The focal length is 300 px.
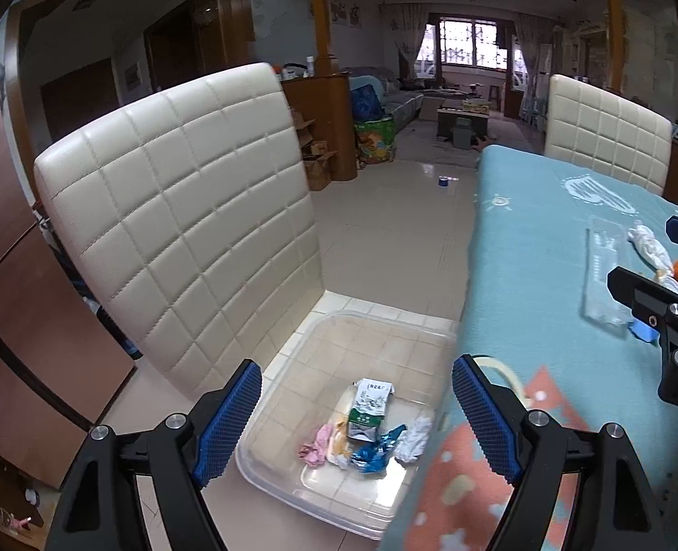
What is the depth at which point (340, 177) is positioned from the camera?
2310mm

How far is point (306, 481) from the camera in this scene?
37.8cm

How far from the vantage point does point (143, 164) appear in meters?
0.27

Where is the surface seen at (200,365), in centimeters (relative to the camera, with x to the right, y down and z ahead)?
(-20.7, 13.1, 38.9)

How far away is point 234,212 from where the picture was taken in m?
0.41

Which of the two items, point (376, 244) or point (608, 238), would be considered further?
point (376, 244)

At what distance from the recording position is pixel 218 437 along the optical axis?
71 mm

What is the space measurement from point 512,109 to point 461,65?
1.30 meters

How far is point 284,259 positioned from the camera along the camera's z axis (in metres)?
0.53

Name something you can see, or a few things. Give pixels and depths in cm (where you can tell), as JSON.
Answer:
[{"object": "green-and-white drink carton", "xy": [370, 408], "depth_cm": 39.9}, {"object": "clear plastic bin", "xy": [308, 493]}, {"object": "cream quilted chair", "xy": [179, 214], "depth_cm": 32.9}]

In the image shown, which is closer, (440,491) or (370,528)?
(440,491)

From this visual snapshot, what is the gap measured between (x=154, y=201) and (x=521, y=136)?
4514mm

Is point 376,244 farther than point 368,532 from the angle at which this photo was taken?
Yes

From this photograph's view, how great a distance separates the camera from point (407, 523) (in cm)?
12.2

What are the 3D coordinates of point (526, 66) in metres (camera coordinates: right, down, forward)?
(3.307, -3.846, 3.496)

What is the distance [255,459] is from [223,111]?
454 millimetres

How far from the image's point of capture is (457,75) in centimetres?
443.5

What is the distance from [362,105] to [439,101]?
2242 millimetres
